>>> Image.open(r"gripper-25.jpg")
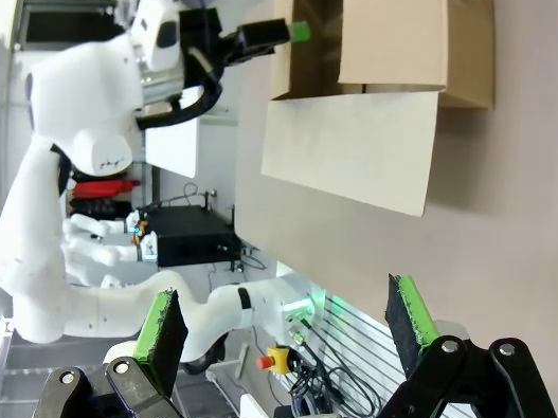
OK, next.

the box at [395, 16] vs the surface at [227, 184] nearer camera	the box at [395, 16]
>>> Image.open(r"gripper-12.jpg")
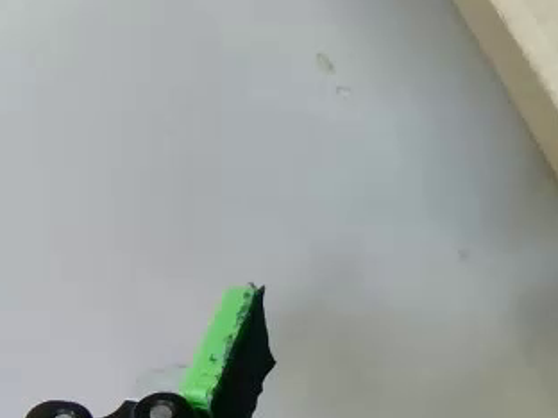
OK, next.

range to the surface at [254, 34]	10.2 inches
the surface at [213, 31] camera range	10.5 inches
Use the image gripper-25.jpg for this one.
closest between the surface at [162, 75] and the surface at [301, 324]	the surface at [162, 75]
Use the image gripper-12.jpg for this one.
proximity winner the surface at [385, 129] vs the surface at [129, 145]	the surface at [385, 129]
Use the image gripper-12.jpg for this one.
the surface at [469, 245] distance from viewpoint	9.1 inches
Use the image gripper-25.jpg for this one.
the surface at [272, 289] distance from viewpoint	36.0 inches
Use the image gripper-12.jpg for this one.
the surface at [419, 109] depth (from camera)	9.3 inches
